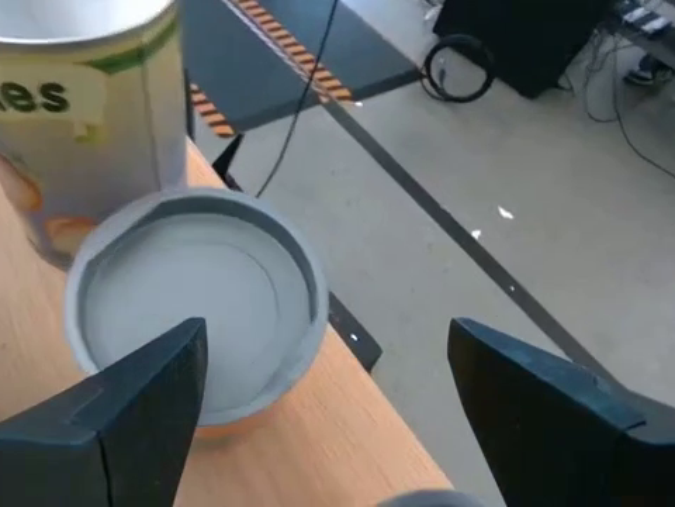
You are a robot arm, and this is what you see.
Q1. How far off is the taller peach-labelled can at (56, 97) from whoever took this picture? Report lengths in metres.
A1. ~0.10 meters

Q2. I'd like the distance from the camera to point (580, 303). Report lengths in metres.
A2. ~1.59 meters

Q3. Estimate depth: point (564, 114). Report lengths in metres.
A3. ~2.21 meters

